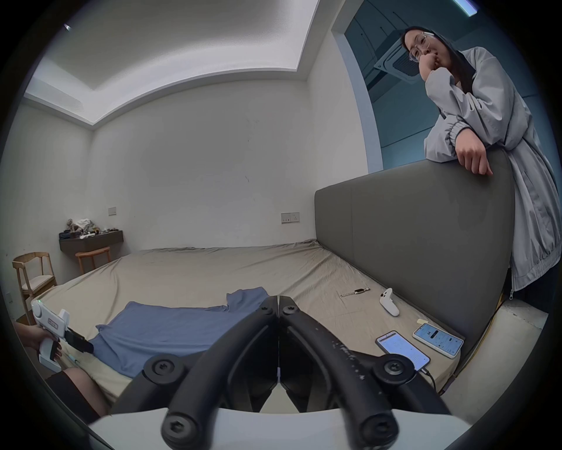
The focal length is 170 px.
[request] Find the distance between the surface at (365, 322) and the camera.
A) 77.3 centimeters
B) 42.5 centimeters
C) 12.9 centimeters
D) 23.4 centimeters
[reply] B
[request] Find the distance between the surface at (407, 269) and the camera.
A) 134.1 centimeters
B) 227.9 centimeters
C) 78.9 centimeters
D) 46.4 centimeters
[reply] D
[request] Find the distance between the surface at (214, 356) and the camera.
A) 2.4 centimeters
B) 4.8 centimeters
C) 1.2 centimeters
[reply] B
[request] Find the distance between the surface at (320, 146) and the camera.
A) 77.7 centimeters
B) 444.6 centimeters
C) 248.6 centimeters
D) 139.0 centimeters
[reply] D
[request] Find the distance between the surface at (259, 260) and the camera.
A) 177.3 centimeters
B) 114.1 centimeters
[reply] B
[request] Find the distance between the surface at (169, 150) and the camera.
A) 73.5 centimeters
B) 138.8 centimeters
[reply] B
